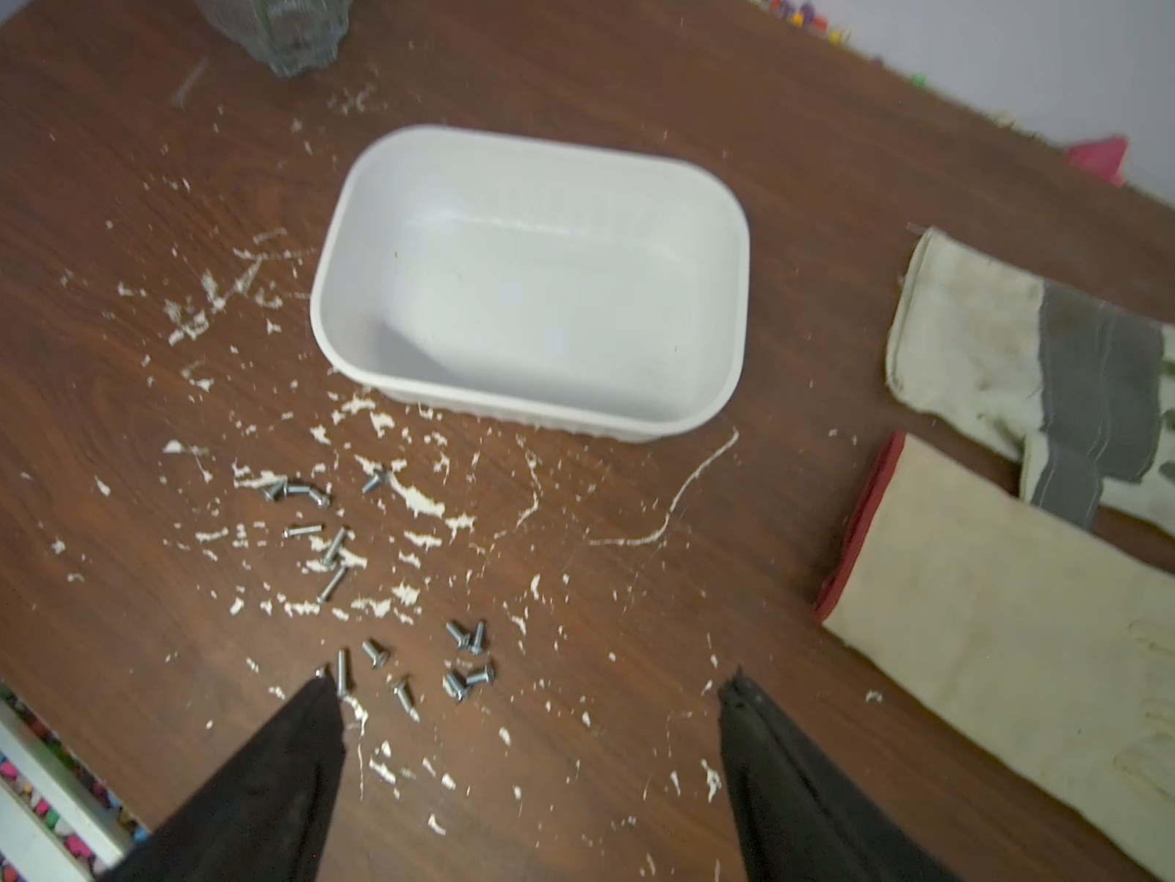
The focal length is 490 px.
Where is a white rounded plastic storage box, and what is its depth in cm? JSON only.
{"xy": [529, 286], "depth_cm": 35.3}
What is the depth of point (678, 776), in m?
0.278
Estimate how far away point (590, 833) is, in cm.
27.1
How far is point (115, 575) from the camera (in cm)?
30.6
